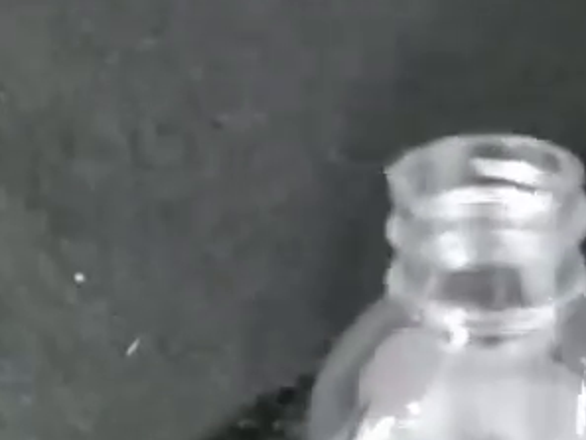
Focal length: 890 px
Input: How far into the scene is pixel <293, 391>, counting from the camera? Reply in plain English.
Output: About 12.6 cm.
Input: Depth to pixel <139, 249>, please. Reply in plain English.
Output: Roughly 12.1 cm.
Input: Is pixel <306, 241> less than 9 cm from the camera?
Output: no
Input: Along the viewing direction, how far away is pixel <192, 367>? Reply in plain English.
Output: Around 12.8 cm.
